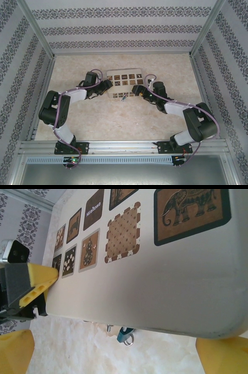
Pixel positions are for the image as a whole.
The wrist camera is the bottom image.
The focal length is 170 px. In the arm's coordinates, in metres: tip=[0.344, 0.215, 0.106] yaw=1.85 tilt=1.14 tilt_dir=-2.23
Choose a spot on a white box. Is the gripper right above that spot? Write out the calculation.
White box: at (177, 282)
Spot straight below the gripper: (127, 337)
Error right in the image ≈ 0.037 m
Error up in the image ≈ 0.025 m
Image right, in the arm's axes = (cos(yaw), sin(yaw)) = (cos(1.85), sin(1.85)) = (-0.276, 0.961)
Image up, in the arm's axes = (-sin(yaw), cos(yaw)) = (-0.961, -0.276)
Move = error right × image right + error up × image up = 0.037 × (-0.276, 0.961) + 0.025 × (-0.961, -0.276) = (-0.034, 0.029) m
Target = tip + move = (0.344, 0.215) + (-0.034, 0.029) = (0.310, 0.244) m
Length of the move = √((-0.034)² + 0.029²) = 0.045 m
Lined up (within 0.02 m)? 0.045 ≥ 0.02, so no
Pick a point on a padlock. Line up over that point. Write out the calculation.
Padlock: at (125, 334)
Spot straight below the gripper: (127, 337)
Error right in the image ≈ -0.081 m
Error up in the image ≈ 0.005 m
Image right, in the arm's axes = (cos(yaw), sin(yaw)) = (cos(1.85), sin(1.85)) = (-0.276, 0.961)
Image up, in the arm's axes = (-sin(yaw), cos(yaw)) = (-0.961, -0.276)
Move = error right × image right + error up × image up = -0.081 × (-0.276, 0.961) + 0.005 × (-0.961, -0.276) = (0.018, -0.079) m
Target = tip + move = (0.344, 0.215) + (0.018, -0.079) = (0.362, 0.136) m
Length of the move = √(0.018² + (-0.079)²) = 0.081 m
Lined up already (within 0.02 m)? 0.081 ≥ 0.02, so no
